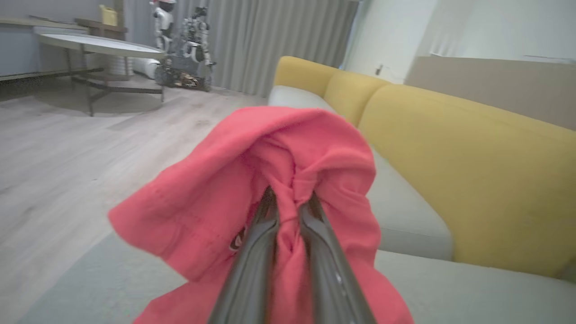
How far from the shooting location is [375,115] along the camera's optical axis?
1.315 metres

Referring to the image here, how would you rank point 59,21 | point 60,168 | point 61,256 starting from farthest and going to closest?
1. point 59,21
2. point 60,168
3. point 61,256

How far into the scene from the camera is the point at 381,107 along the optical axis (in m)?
1.259

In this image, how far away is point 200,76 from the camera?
114.77 inches

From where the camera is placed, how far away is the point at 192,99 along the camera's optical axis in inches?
95.60

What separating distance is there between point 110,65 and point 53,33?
1.123m

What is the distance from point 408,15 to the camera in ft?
5.624

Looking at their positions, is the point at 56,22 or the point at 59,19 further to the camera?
the point at 59,19

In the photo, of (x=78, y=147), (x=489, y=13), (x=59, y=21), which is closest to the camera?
(x=78, y=147)

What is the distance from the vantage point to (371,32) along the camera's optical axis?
7.930 ft

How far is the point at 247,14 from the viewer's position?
2.998 m

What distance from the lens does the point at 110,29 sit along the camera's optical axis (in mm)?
2037

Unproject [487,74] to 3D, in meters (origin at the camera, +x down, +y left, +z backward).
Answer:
(-0.452, -0.923, -0.981)

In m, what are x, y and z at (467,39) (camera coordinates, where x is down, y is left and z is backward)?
(-0.906, -1.222, -1.444)

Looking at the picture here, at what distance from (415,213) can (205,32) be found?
315.2 cm

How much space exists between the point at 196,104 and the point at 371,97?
5.721ft

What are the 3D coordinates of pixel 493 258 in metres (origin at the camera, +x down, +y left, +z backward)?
(0.231, -0.545, -0.561)

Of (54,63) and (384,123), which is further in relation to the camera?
(54,63)

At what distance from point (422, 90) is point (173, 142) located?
145.2 cm

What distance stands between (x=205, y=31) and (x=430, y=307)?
10.970 feet

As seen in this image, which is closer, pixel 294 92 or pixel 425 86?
pixel 425 86

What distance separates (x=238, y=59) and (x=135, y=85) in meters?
1.483

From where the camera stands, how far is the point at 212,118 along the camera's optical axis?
200.9 centimetres
